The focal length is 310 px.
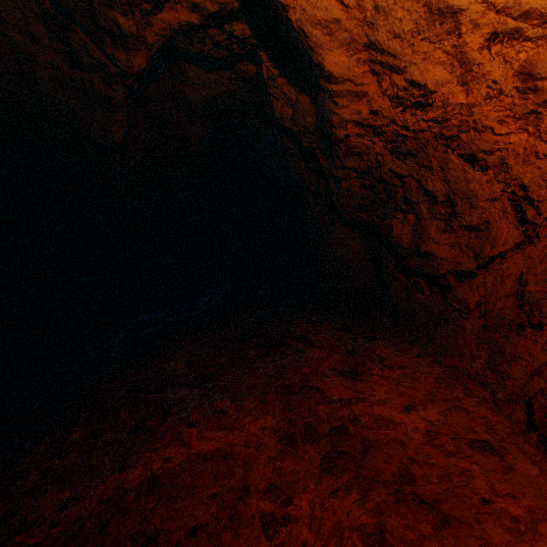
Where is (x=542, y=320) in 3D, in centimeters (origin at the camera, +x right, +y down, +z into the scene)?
(176, 30, 204)

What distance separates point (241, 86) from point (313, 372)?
391 centimetres

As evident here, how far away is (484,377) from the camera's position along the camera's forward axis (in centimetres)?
229

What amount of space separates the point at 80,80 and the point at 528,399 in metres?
5.25

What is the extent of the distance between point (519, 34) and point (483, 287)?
6.31 ft

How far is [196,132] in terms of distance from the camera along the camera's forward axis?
184 inches

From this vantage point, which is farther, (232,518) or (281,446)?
(281,446)

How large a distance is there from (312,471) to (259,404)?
2.17 ft

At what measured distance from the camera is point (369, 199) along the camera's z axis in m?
3.98

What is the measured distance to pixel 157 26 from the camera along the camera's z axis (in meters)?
3.43

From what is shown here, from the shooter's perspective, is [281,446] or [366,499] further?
[281,446]

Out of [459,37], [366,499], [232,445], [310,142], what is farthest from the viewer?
[310,142]

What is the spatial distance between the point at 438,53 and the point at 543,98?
36.3 inches

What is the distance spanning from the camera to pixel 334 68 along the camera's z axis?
129 inches

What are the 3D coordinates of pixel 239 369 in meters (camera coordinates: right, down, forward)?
(-0.31, 0.88, 2.93)

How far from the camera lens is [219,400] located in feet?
8.13

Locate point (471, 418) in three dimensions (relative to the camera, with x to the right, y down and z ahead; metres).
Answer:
(1.25, 0.91, 2.00)

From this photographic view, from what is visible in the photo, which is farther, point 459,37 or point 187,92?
point 187,92

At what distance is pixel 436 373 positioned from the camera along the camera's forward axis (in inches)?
98.9

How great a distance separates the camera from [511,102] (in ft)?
7.95

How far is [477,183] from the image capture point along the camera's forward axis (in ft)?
9.26

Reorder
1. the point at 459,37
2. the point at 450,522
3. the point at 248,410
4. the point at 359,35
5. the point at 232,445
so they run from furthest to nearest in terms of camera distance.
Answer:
the point at 359,35, the point at 459,37, the point at 248,410, the point at 232,445, the point at 450,522

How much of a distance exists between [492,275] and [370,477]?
1.89m
